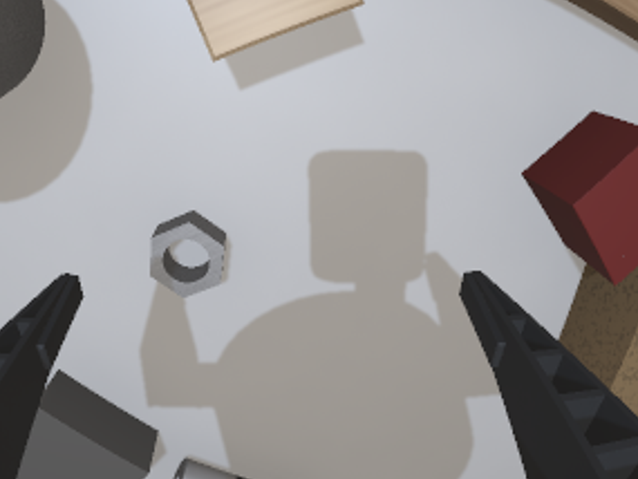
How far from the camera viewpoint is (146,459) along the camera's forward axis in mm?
211

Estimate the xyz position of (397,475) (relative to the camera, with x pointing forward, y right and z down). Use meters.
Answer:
(0.257, 0.041, 0.119)

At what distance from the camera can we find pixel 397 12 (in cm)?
17.6

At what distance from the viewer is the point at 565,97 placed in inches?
7.62

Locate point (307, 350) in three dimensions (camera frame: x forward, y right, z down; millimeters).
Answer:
(222, -4, 46)

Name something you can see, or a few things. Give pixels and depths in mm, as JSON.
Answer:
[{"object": "cube", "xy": [607, 193], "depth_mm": 165}, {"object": "nut", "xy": [175, 269], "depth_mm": 196}]

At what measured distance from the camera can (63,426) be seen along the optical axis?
0.193 m

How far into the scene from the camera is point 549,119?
196 mm

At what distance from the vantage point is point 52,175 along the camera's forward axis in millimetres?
184

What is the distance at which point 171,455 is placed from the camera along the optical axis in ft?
0.781

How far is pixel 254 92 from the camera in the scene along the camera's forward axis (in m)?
0.182
